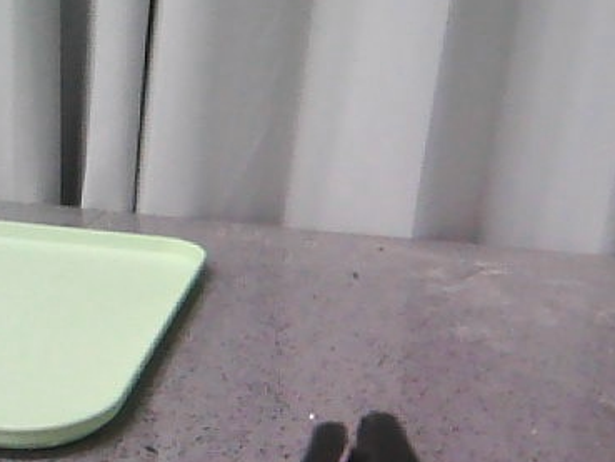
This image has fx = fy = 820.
* **depth offset the spot at pixel 145,190 relative to the spot at pixel 457,361:** 242 mm.
* **the spot at pixel 467,392 vs the spot at pixel 427,187 farther:** The spot at pixel 427,187.
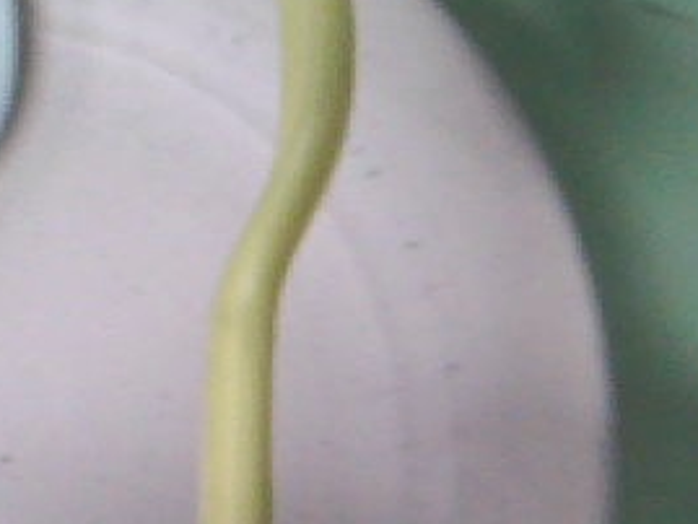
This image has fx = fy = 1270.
* **the spot at pixel 457,164 vs the spot at pixel 237,509 farther:** The spot at pixel 457,164.
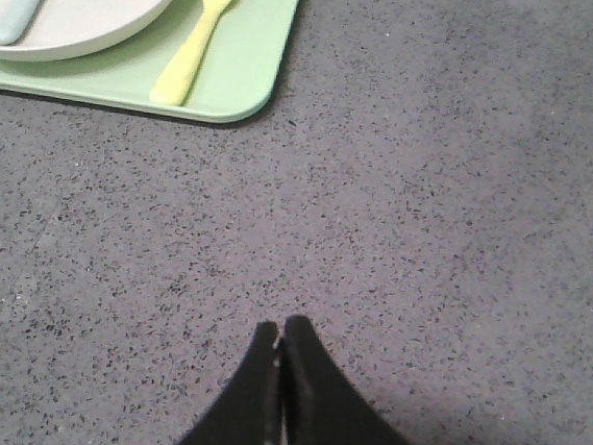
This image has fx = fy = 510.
* **the spot at pixel 538,400 vs the spot at pixel 331,207 farther:** The spot at pixel 331,207.
